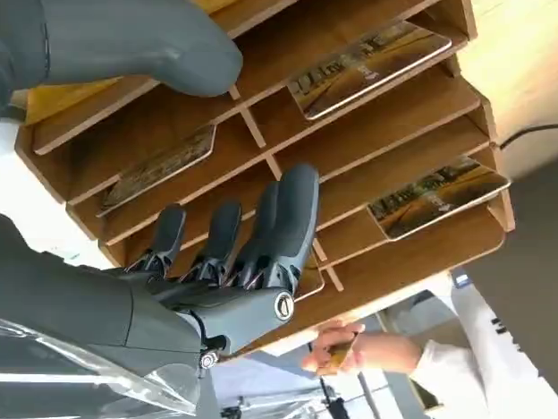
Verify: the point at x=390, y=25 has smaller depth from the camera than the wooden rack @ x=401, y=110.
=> yes
